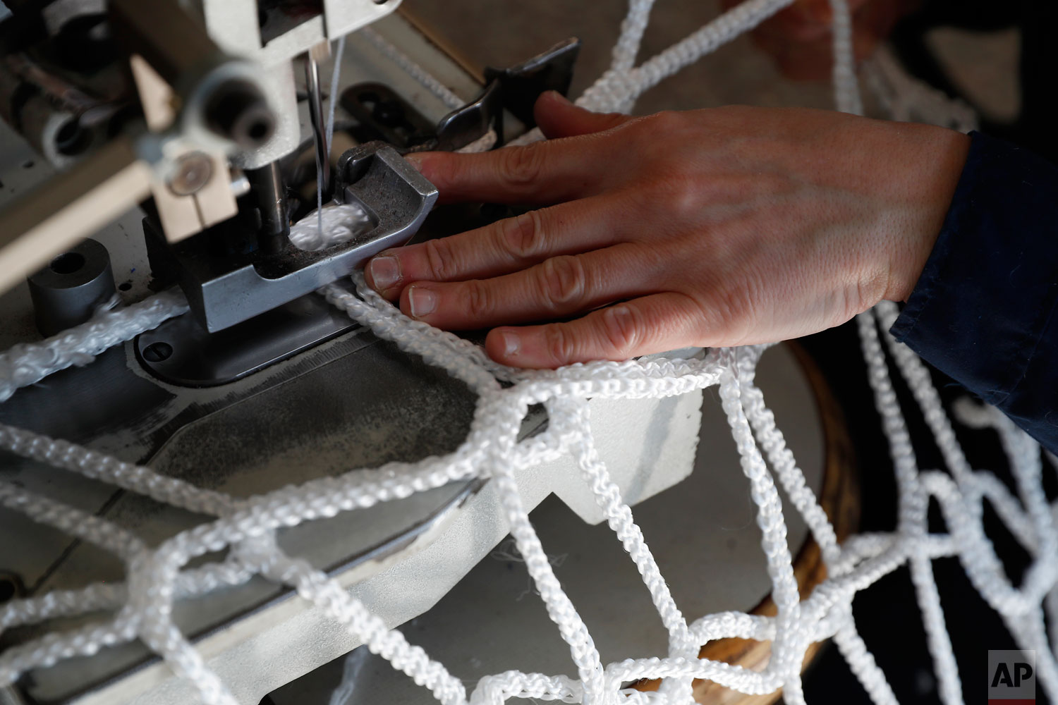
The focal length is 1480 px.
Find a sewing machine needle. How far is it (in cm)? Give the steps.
Position in the image: (317, 109)
Opposite edges: (313, 48), (326, 200)
Size in the image = √((326 - 313)² + (200 - 48)²) = 153 px
Physical size ≈ 4.3 cm
Distance = focal length × physical size / size in the image = 1480 × 4.3 / 153 = 41.6 cm
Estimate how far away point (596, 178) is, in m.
0.483
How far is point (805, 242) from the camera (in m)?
0.474
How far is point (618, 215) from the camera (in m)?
0.466
